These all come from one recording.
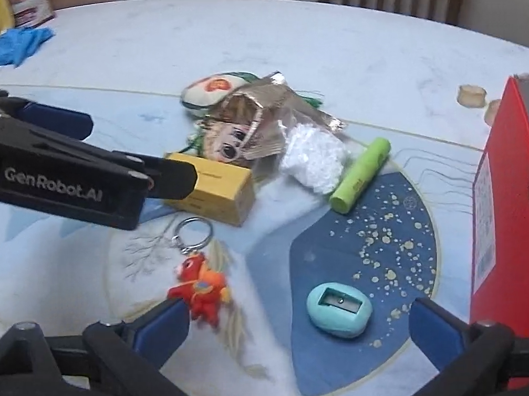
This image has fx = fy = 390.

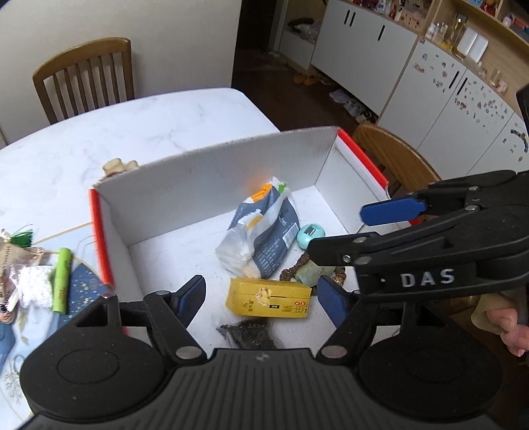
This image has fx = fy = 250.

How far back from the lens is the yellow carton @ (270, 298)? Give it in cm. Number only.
22
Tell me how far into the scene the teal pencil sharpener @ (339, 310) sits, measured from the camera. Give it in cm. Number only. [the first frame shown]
21
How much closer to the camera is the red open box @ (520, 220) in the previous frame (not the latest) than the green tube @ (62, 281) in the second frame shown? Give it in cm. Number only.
3
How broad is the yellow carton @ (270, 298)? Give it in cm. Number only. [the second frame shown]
3
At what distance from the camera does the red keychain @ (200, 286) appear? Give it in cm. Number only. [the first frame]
23
